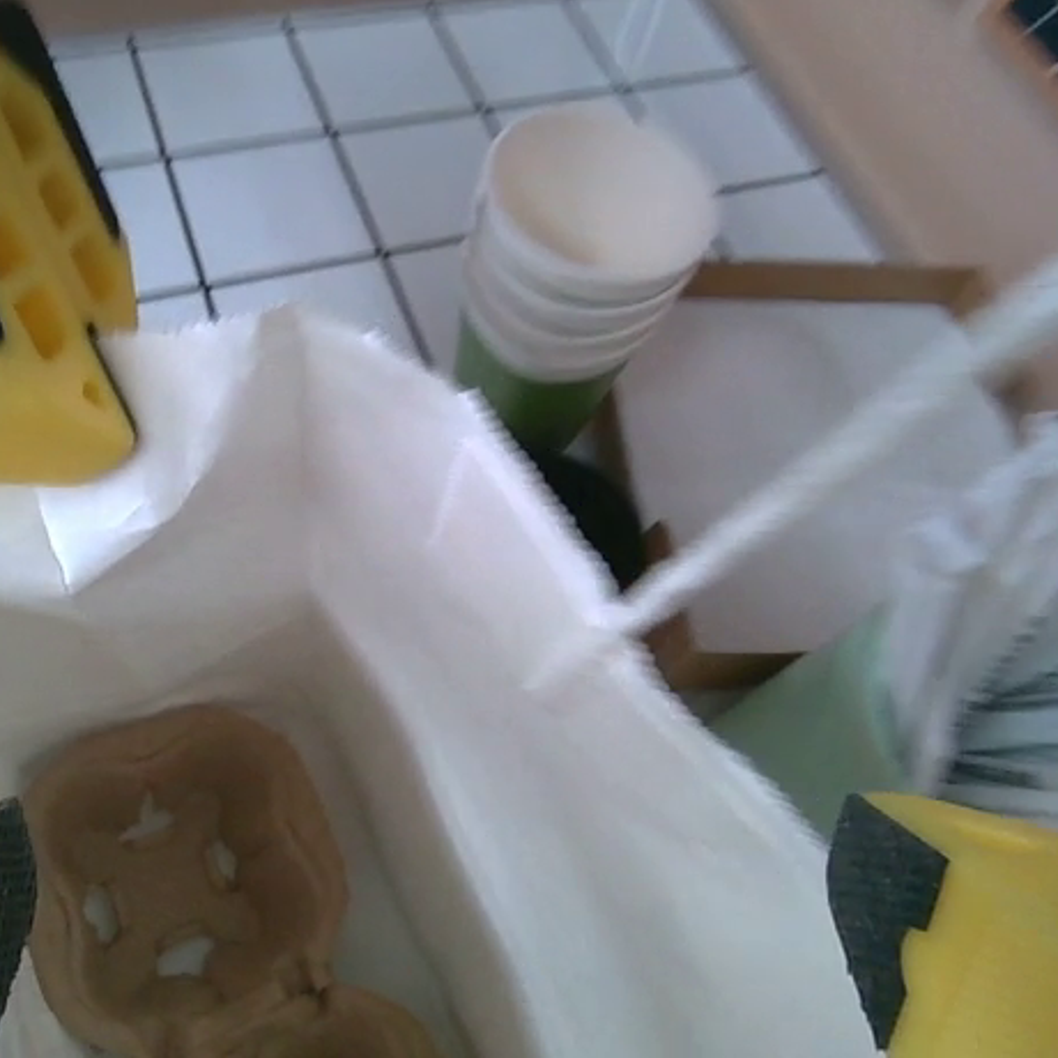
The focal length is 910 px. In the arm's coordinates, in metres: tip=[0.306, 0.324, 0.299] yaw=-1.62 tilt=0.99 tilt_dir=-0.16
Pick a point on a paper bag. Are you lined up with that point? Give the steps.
Paper bag: pixel (369, 532)
Where the gripper would land if lowered vertically: (321, 975)
Error right in the picture ≈ -0.001 m
Error up in the picture ≈ 0.075 m
Picture right, in the arm's axes = (cos(yaw), sin(yaw)) = (cos(-1.62), sin(-1.62)) = (-0.049, -0.999)
Picture up, in the arm's axes = (-sin(yaw), cos(yaw)) = (0.999, -0.049)
Move = error right × picture right + error up × picture up = -0.001 × (-0.049, -0.999) + 0.075 × (0.999, -0.049) = (0.075, -0.003) m
Goal = tip + move = (0.306, 0.324) + (0.075, -0.003) = (0.381, 0.321) m
Length of the move = √(0.075² + (-0.003)²) = 0.075 m
Lined up (within 0.02 m)? 0.075 ≥ 0.02, so no
